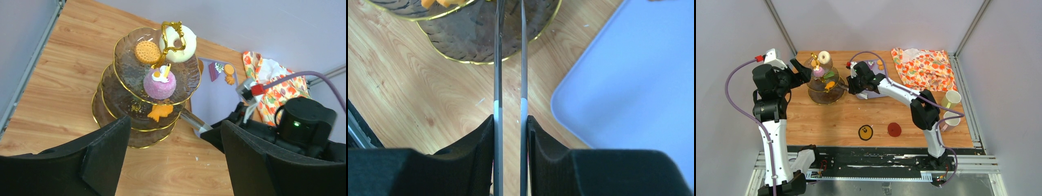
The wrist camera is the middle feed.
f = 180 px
Measured sideways from the fingers, the position of the lilac tray at <633, 81> is 0.161m right.
The lilac tray at <633, 81> lies ahead of the gripper tips, along the gripper axis, by 0.087m.
